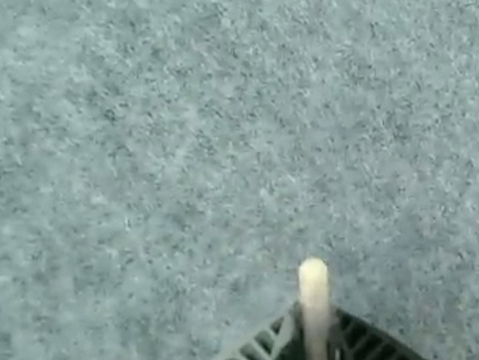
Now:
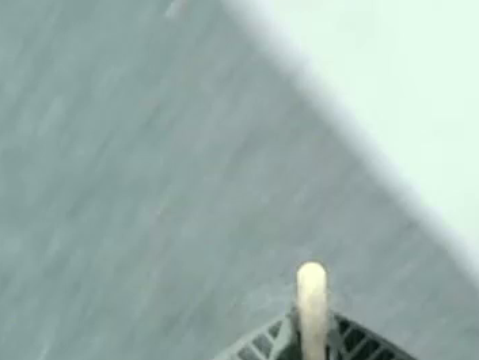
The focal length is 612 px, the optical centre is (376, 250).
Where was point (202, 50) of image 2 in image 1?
out of view
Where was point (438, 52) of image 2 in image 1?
out of view
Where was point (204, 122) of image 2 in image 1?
out of view
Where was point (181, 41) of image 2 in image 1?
out of view
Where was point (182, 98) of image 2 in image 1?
out of view
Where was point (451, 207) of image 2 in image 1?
out of view
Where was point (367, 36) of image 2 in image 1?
out of view
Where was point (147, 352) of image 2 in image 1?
[327, 168]
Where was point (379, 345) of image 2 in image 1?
on the gripper
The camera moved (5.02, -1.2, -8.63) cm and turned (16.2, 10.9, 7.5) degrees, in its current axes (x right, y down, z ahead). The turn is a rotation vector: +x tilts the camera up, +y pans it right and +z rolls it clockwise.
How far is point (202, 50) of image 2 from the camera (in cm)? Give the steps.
Same point in image 1: out of view, so can't triangulate
Depth by eye: about 39.2 cm
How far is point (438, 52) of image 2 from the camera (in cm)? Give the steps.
Same point in image 1: out of view, so can't triangulate
Depth by eye: about 38.1 cm
